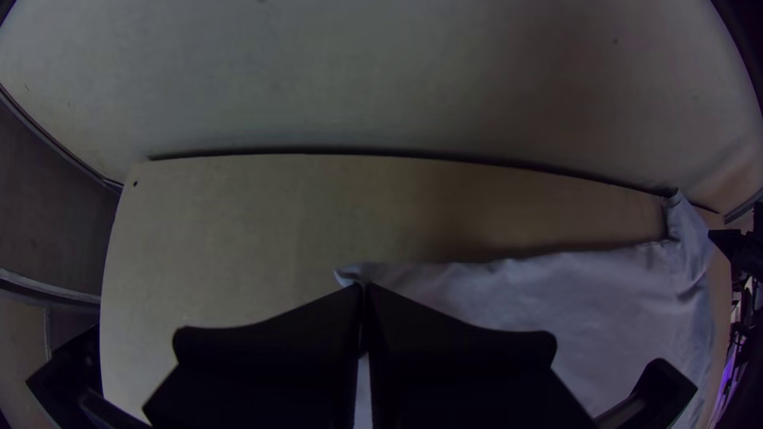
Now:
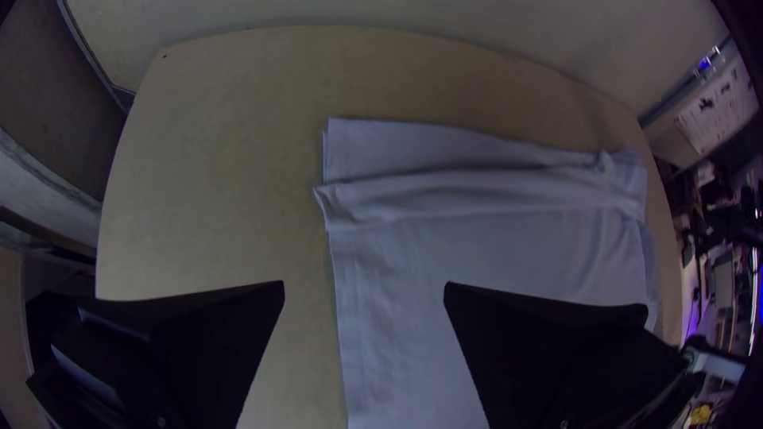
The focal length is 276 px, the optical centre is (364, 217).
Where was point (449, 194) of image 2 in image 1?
out of view
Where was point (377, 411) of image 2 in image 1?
out of view
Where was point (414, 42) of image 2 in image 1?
[525, 194]
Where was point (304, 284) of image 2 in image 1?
out of view
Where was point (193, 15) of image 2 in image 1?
[157, 122]
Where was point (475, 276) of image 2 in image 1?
out of view
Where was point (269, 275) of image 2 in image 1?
out of view
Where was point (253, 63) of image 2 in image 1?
[243, 249]
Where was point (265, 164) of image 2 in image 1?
out of view
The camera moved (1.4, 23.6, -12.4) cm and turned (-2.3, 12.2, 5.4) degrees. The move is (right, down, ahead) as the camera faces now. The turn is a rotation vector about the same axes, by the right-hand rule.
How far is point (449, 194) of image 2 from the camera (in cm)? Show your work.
Same point in image 1: out of view, so can't triangulate
Estimated depth ≈ 28.5 cm
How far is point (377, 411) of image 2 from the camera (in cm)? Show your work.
Same point in image 1: out of view, so can't triangulate
Estimated depth ≈ 20.9 cm
